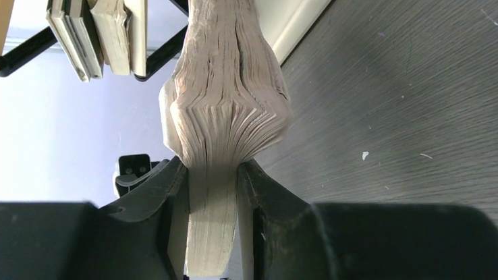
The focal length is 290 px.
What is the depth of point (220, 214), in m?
0.144
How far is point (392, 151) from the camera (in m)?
0.247
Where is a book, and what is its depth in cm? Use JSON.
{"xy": [226, 113], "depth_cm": 11.7}
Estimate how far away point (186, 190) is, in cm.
11.4
